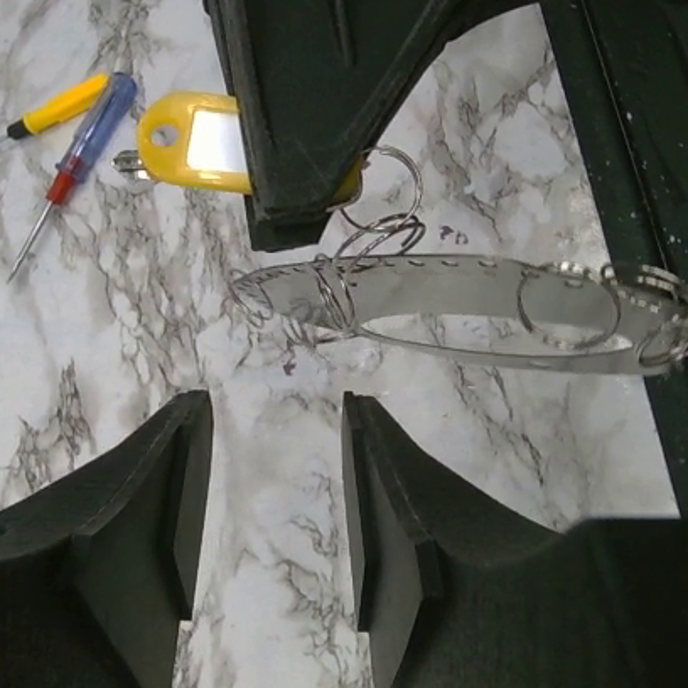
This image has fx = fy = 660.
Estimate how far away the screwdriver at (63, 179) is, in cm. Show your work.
True span ≈ 16.9 cm
Edges: (18, 252), (129, 77)
Span in the image = √((129 − 18)² + (252 − 77)²) = 207 px
Distance from the camera = focal length × true span / span in the image = 660 × 16.9 / 207 = 53.9 cm
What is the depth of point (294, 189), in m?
0.130
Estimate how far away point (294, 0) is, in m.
0.136
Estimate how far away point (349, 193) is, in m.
0.139
